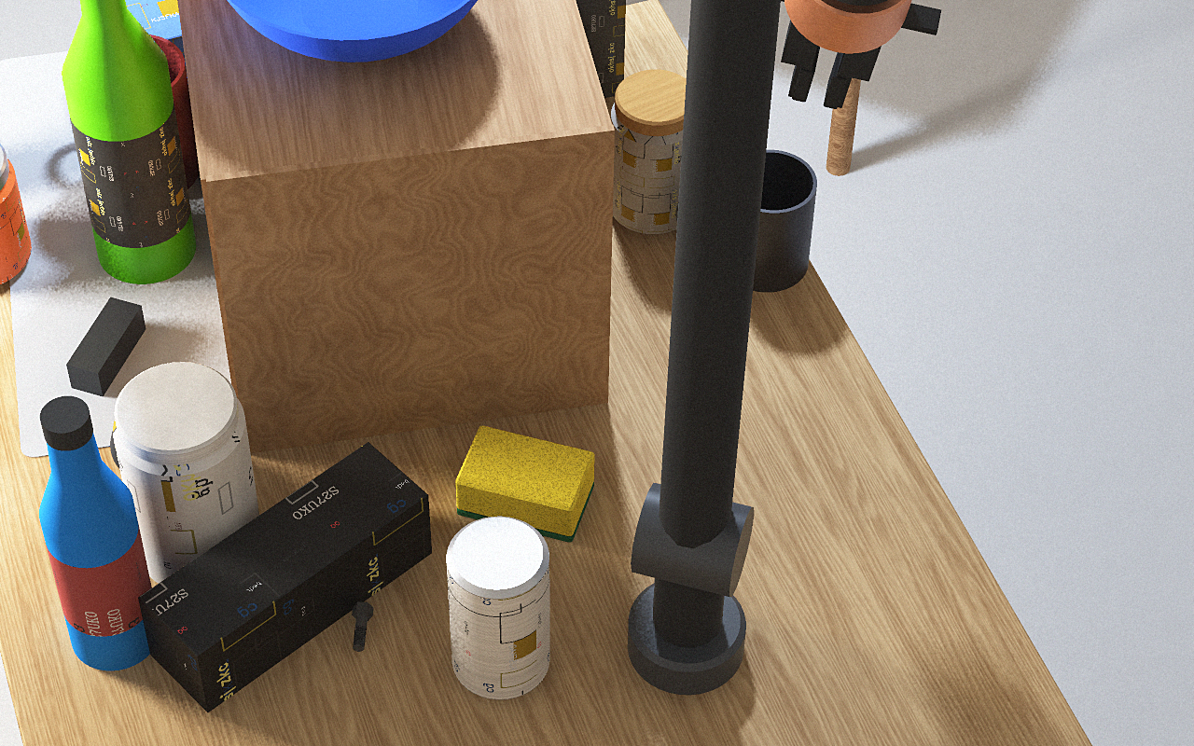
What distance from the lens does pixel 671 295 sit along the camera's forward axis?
1890 mm

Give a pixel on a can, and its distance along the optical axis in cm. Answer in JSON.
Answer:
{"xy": [499, 607], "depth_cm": 156.0}

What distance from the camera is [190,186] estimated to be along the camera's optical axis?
1.96 m

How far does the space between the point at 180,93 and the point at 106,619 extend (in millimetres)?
470

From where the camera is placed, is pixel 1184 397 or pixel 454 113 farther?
pixel 1184 397

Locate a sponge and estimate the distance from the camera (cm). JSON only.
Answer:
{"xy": [525, 481], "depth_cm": 171.7}

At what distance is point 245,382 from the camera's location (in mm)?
1722

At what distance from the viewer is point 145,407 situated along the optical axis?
160.7 cm

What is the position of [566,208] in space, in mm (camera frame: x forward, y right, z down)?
(1655, -20, -111)

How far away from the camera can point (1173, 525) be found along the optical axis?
8.235 ft

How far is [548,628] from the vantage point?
161.9cm

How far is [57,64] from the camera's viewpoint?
2055 millimetres

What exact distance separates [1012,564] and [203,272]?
962mm

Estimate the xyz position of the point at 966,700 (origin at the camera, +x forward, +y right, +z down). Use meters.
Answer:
(1.647, 0.248, 0.219)

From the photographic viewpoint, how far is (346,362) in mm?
1727

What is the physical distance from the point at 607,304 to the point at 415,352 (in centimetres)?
13.9

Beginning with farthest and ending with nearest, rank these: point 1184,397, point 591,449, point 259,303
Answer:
point 1184,397, point 591,449, point 259,303

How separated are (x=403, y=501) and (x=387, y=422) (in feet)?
0.42

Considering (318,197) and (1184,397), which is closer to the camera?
(318,197)
